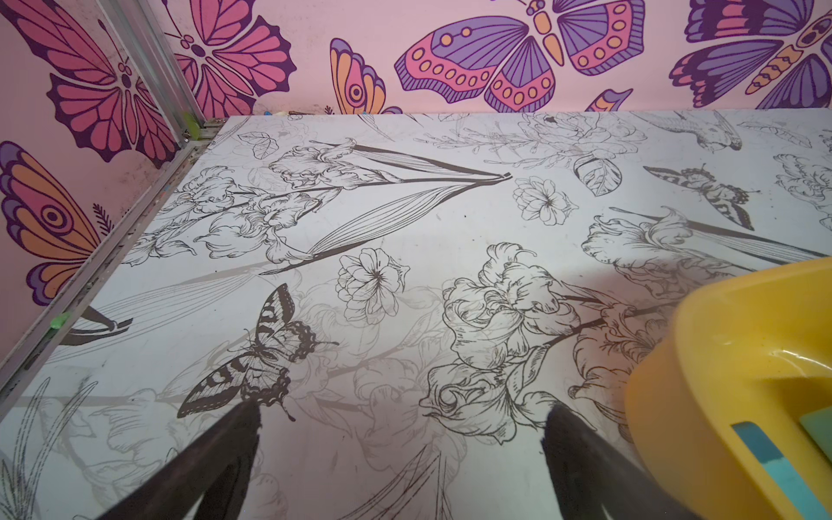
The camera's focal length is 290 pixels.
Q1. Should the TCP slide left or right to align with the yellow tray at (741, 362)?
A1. Right

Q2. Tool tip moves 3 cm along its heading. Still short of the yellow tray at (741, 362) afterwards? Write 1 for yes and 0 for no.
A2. 1

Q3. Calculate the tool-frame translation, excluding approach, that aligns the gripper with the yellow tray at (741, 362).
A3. Right 20.0 cm and down 4.4 cm

